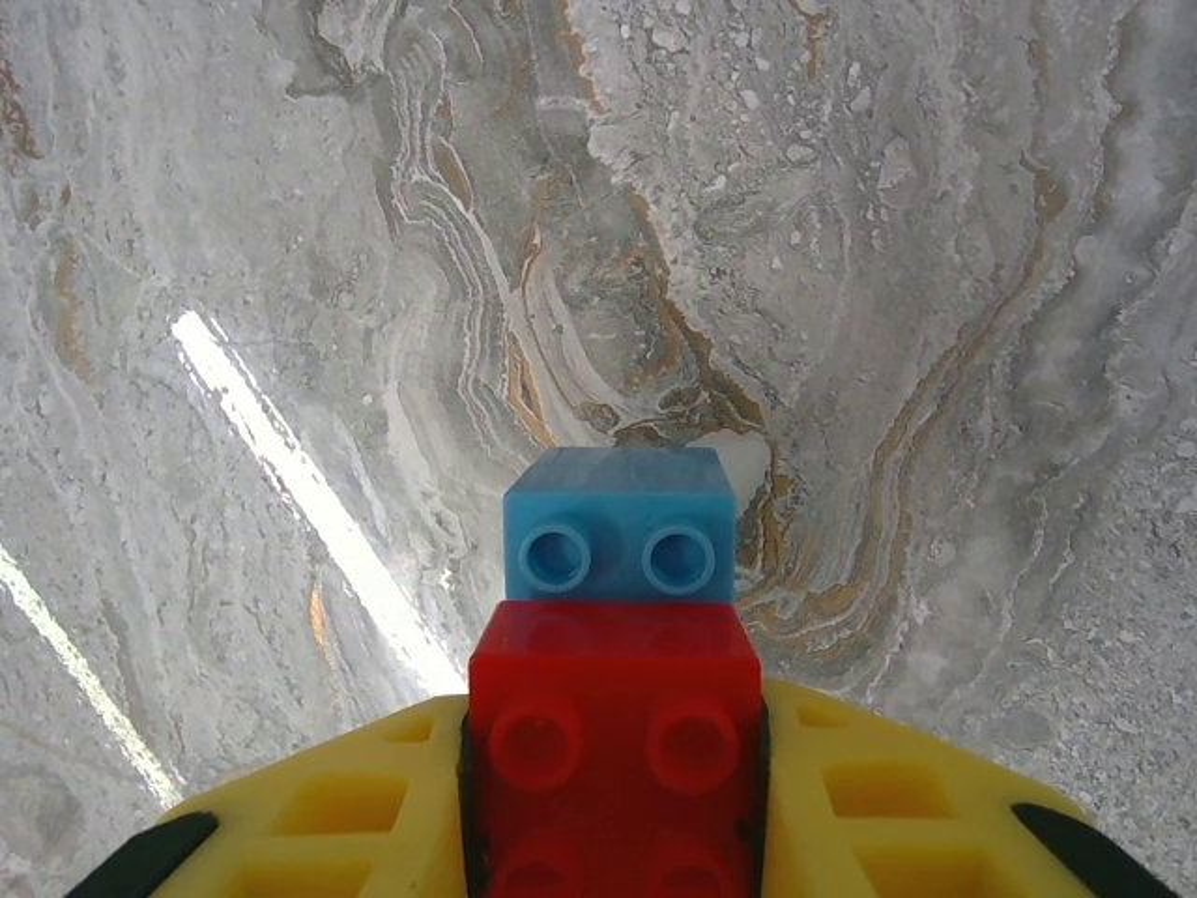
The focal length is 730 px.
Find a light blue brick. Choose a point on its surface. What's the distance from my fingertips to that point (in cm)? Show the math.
Where the fingertips would meet: at (609, 726), depth: about 9.3 cm
Light blue brick: at (618, 526), depth: about 9.1 cm
Ahead = object depth - fingertip depth = 9.1 - 9.3 = -0.2 cm
Right of the fingertips: about 0.1 cm
Down from the fingertips: about -2.6 cm
Distance = sqrt(ahead^2 + right^2 + down^2) = sqrt((-0.2)^2 + 0.1^2 + (-2.6)^2) = 2.6 cm
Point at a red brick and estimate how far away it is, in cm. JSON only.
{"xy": [616, 719], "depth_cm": 7.7}
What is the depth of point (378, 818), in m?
0.07
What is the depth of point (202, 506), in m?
0.19
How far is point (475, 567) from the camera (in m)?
0.18
